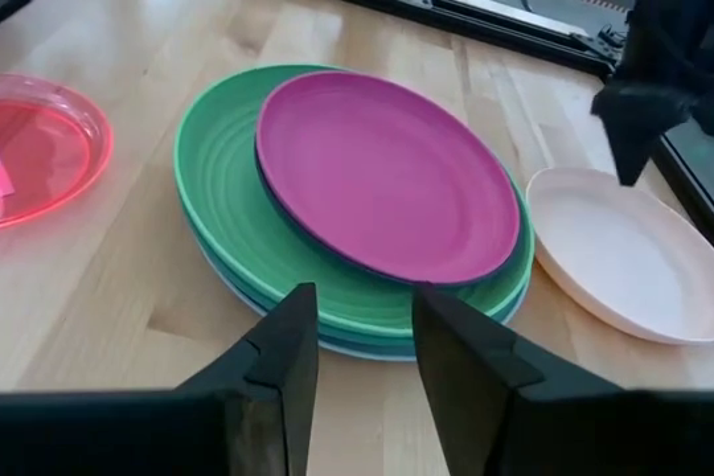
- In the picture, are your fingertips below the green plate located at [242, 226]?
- yes
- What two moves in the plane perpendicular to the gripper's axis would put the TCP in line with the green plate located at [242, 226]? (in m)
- left by 0.06 m, down by 0.03 m
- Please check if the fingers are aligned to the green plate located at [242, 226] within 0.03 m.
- no
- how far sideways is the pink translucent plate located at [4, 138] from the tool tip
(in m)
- left by 0.23 m
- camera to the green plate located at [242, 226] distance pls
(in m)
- about 0.26 m
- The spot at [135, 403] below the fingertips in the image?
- yes
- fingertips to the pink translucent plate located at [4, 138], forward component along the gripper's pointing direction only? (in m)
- about 0.21 m
